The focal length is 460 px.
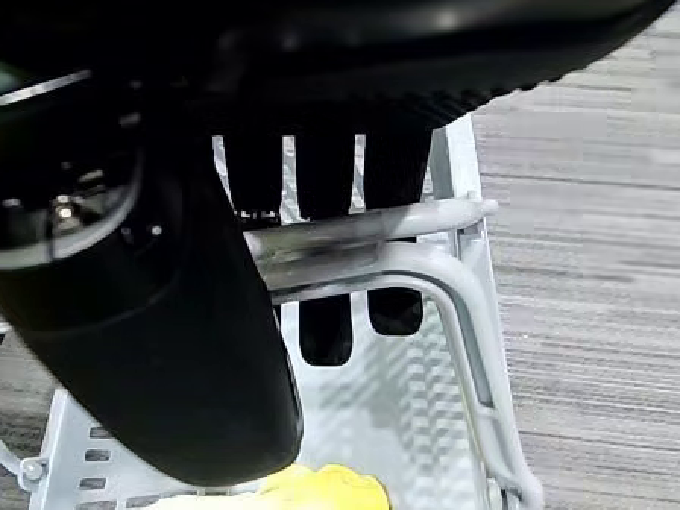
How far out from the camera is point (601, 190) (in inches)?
34.45

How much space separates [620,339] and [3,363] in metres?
0.902

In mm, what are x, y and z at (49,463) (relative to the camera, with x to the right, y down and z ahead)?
(-174, 125, 252)

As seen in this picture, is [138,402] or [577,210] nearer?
[138,402]

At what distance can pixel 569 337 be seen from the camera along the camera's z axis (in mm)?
694

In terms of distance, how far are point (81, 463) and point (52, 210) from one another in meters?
0.290

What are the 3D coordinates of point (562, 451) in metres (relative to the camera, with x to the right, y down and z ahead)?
(0.276, 0.247, 0.597)

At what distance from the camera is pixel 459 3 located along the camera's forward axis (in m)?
0.048

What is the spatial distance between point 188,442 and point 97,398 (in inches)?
0.75

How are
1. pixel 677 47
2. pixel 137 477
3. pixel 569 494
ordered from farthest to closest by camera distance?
pixel 677 47 > pixel 569 494 > pixel 137 477

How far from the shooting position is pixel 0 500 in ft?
1.728

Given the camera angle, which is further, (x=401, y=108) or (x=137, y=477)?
(x=137, y=477)

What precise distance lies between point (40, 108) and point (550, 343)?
0.733 metres

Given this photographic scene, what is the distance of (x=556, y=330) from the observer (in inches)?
27.57

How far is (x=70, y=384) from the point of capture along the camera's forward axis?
0.200 ft

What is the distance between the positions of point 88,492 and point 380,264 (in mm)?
283

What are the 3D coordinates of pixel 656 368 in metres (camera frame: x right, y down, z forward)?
(0.430, 0.156, 0.670)

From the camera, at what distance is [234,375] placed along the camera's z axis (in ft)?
0.232

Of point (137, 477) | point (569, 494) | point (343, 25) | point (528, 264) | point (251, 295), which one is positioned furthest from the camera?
point (528, 264)

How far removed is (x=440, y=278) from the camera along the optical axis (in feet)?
0.335

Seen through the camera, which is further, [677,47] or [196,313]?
[677,47]

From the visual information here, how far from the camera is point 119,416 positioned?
0.067 meters

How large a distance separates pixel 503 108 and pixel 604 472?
2.346ft
